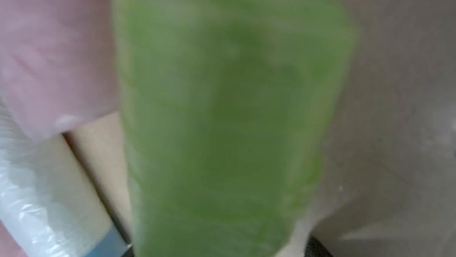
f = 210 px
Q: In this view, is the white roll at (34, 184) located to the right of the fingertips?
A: No
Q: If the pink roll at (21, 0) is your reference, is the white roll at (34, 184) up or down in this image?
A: Down
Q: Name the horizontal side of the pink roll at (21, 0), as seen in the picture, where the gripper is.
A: Right
